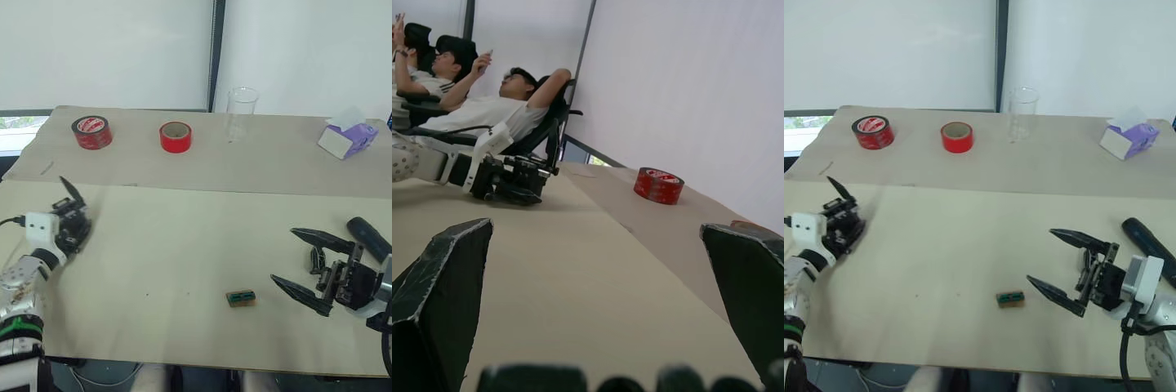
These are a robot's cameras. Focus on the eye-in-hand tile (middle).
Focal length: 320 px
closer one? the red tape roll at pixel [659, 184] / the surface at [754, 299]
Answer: The surface at [754, 299]
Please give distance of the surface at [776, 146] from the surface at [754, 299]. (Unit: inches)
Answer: Approx. 36.0 in
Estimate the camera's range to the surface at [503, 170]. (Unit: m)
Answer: Approx. 0.483 m
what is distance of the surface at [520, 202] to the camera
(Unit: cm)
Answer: Approx. 50.5 cm
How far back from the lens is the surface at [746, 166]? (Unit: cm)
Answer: Approx. 90.7 cm
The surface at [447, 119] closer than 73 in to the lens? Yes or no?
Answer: Yes
